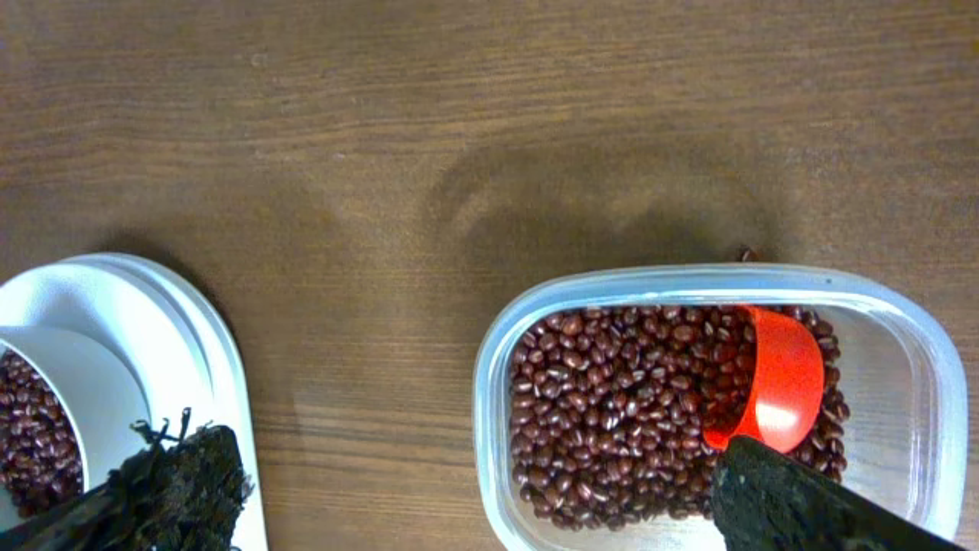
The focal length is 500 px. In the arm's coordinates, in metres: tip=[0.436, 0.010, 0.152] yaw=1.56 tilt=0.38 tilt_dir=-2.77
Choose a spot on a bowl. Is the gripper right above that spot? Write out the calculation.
Bowl: pixel (903, 383)
Spot straight below the gripper: (524, 346)
Gap right in the image ~ 0.138 m
Gap up in the image ~ -0.011 m
Image right, in the arm's axes = (cos(yaw), sin(yaw)) = (cos(1.56), sin(1.56)) = (0.011, 1.000)
Image up, in the arm's axes = (-sin(yaw), cos(yaw)) = (-1.000, 0.011)
Move = gap right * image right + gap up * image up = 0.138 * (0.011, 1.000) + (-0.011) * (-1.000, 0.011) = (0.013, 0.138) m
Goal = tip + move = (0.436, 0.010) + (0.013, 0.138) = (0.449, 0.148) m
Length of the move = sqrt(0.013**2 + 0.138**2) = 0.139 m
Lined up (within 0.02 m)? 0.139 >= 0.02, so no
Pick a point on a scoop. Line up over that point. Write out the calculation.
Scoop: pixel (776, 421)
Spot straight below the gripper: (524, 346)
Gap right in the image ~ 0.089 m
Gap up in the image ~ -0.022 m
Image right, in the arm's axes = (cos(yaw), sin(yaw)) = (cos(1.56), sin(1.56)) = (0.011, 1.000)
Image up, in the arm's axes = (-sin(yaw), cos(yaw)) = (-1.000, 0.011)
Move = gap right * image right + gap up * image up = 0.089 * (0.011, 1.000) + (-0.022) * (-1.000, 0.011) = (0.023, 0.089) m
Goal = tip + move = (0.436, 0.010) + (0.023, 0.089) = (0.459, 0.099) m
Length of the move = sqrt(0.023**2 + 0.089**2) = 0.092 m
Lined up already (within 0.02 m)? 0.092 >= 0.02, so no
